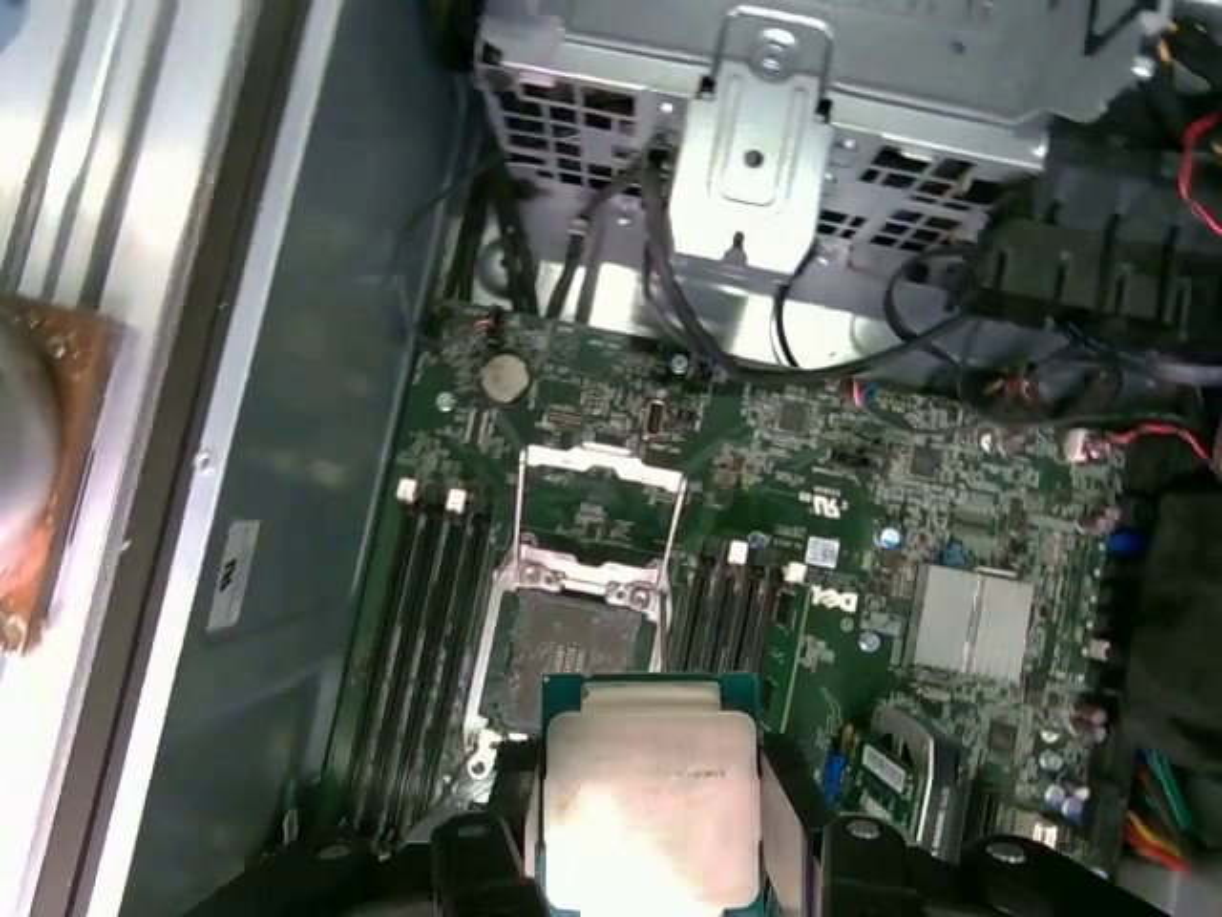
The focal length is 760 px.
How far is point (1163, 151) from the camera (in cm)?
24.6
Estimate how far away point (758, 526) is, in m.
0.318
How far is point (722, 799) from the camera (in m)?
0.148
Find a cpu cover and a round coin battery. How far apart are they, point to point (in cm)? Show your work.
Cpu cover: pixel (602, 455), depth ≈ 31.8 cm
Round coin battery: pixel (503, 377), depth ≈ 31.8 cm
Offset in the image plane ≈ 5.3 cm
Depth offset = 31.8 − 31.8 = 0.0 cm
Distance = √(offset in the image plane² + depth offset²) = √(5.3² + 0.0²) = 5.3 cm
